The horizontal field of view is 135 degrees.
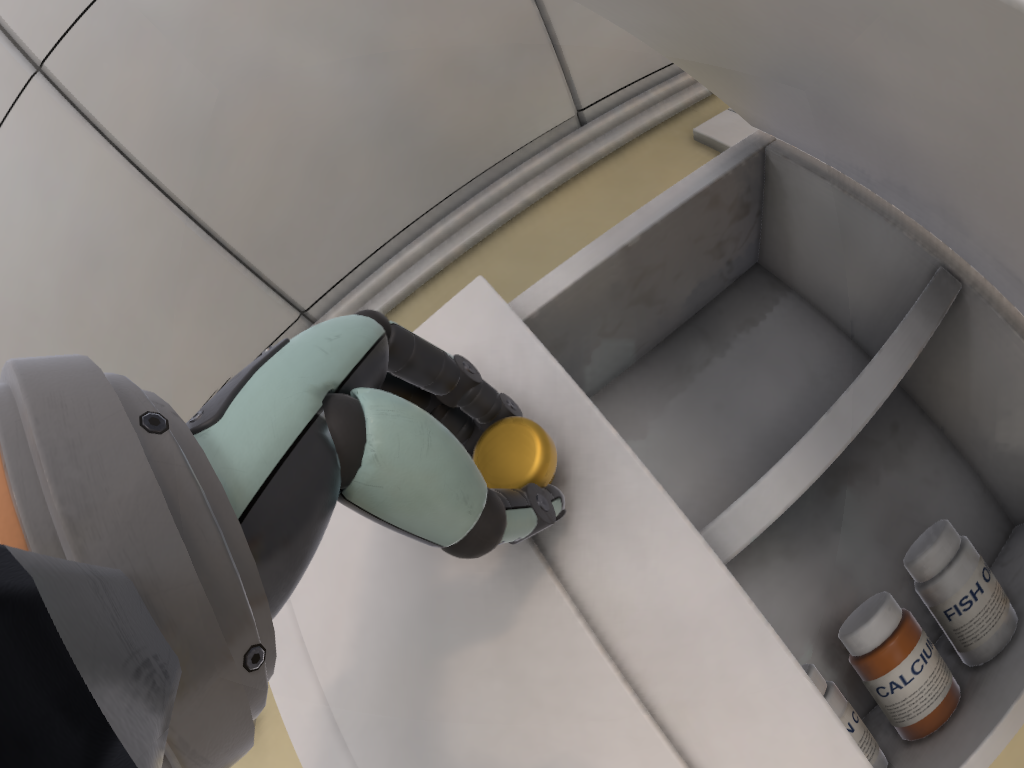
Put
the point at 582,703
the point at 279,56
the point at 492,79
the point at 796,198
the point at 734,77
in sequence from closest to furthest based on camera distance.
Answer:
the point at 582,703, the point at 734,77, the point at 796,198, the point at 279,56, the point at 492,79

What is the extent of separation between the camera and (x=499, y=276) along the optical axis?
447 millimetres

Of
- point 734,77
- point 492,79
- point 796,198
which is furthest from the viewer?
point 492,79

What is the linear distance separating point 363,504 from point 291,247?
423 millimetres

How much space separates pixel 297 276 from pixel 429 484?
44.0 cm

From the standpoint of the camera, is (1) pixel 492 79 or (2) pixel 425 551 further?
(1) pixel 492 79

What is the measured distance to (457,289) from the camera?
1.515 feet

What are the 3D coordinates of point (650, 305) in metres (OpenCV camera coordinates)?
(0.098, -0.055, 0.292)

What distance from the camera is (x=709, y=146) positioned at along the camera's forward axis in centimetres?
42.7

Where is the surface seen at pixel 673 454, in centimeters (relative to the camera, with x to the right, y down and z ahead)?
(11.6, 5.1, 29.4)

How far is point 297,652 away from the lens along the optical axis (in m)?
0.17

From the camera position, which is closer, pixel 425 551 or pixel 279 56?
pixel 425 551

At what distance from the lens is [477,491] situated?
0.09 metres

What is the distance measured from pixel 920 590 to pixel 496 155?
21.32 inches

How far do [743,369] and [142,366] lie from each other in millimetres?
616

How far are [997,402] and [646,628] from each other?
0.27 metres

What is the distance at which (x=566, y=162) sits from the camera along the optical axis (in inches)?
18.71

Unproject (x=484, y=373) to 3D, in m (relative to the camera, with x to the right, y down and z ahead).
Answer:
(-0.012, -0.005, 0.191)

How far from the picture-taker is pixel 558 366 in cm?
17.7

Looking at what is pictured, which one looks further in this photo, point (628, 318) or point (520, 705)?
point (628, 318)

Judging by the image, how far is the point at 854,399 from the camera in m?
0.15

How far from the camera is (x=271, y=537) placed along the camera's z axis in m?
0.05

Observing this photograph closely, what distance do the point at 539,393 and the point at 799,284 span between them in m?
0.27
